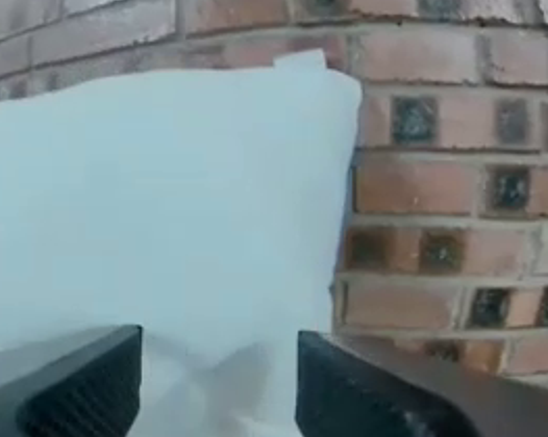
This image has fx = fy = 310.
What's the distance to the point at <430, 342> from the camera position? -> 32.1 centimeters
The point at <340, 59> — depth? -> 27.2 centimeters
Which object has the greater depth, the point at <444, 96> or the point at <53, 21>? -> the point at <53, 21>
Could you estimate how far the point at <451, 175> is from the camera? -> 28.0 centimeters
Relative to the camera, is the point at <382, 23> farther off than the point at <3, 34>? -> no
